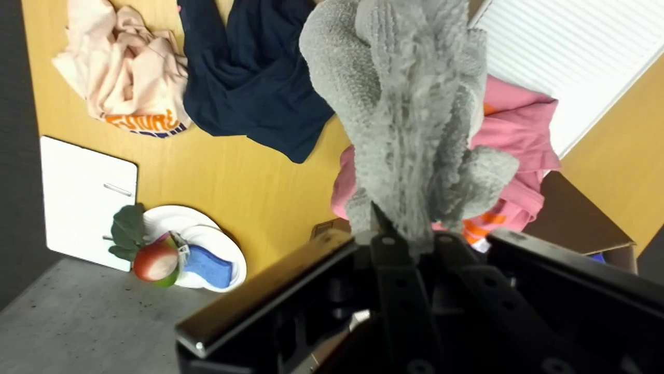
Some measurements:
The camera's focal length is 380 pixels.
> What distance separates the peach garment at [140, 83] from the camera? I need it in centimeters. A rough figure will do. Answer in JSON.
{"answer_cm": 62}
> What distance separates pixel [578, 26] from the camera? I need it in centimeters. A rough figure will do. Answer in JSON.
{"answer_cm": 34}
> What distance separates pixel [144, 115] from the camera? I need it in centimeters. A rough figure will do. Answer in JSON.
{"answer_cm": 66}
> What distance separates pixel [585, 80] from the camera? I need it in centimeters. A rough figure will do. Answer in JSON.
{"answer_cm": 36}
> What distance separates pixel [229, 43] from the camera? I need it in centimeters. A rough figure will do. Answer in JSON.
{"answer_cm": 62}
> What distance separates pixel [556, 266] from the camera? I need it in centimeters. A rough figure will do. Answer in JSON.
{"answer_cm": 11}
